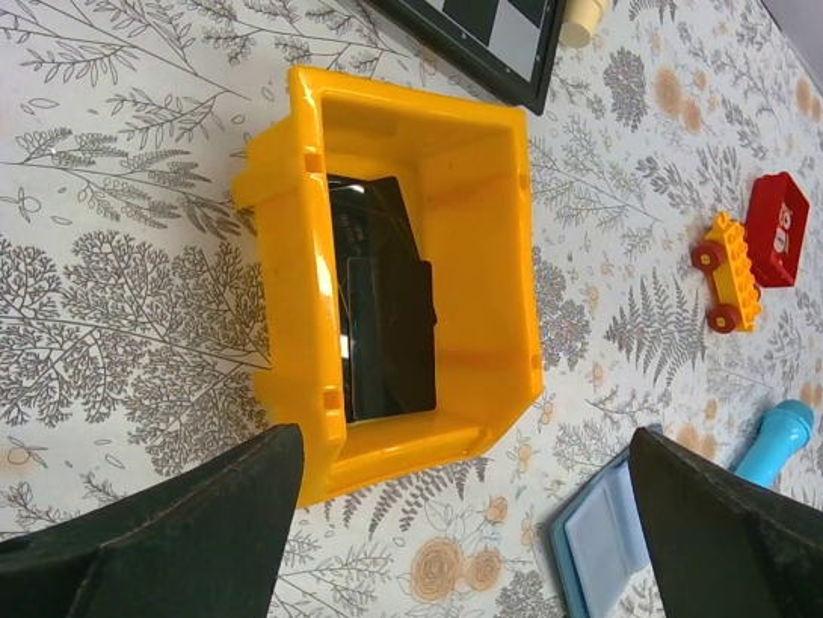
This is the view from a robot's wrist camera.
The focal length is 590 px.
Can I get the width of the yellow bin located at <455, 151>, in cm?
It measures about 13 cm.
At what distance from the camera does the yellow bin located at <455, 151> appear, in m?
Looks like 0.31 m.
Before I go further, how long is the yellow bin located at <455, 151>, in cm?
About 18 cm.
